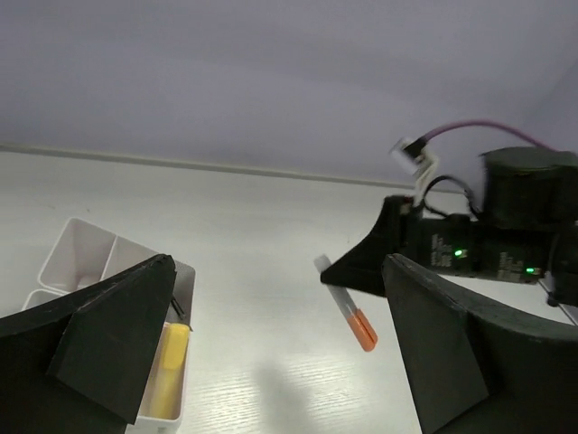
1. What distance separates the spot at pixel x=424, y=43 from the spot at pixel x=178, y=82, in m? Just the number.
0.480
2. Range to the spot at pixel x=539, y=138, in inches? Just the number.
34.2
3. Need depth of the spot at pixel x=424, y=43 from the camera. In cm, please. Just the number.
69.0
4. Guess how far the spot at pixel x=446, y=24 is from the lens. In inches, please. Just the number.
26.4
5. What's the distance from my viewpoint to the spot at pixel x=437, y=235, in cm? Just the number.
32.7
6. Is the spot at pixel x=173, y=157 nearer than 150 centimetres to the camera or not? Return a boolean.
true
